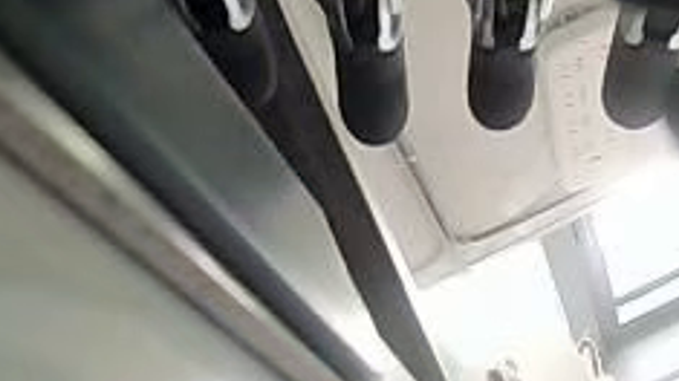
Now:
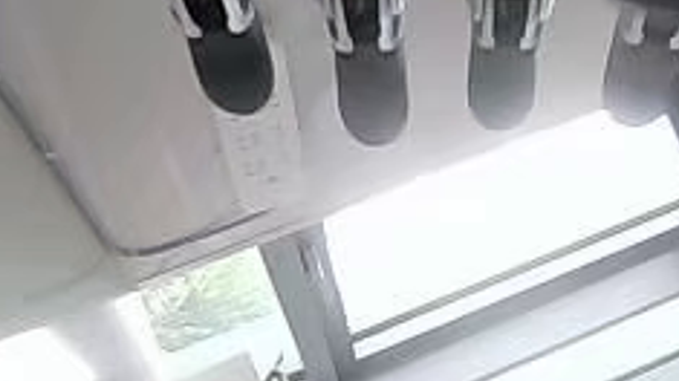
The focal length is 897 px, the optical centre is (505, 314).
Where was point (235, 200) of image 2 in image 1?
[559, 182]
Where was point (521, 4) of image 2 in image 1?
on the gripper
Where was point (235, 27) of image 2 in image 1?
on the gripper
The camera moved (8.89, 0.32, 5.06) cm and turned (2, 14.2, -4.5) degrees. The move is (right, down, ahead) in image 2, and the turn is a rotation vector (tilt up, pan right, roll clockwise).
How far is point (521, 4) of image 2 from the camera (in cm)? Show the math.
Same point in image 1: it moves with the camera, so can't triangulate
Depth: about 15.9 cm
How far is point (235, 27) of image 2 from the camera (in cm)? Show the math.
Same point in image 1: it moves with the camera, so can't triangulate
Depth: about 14.6 cm
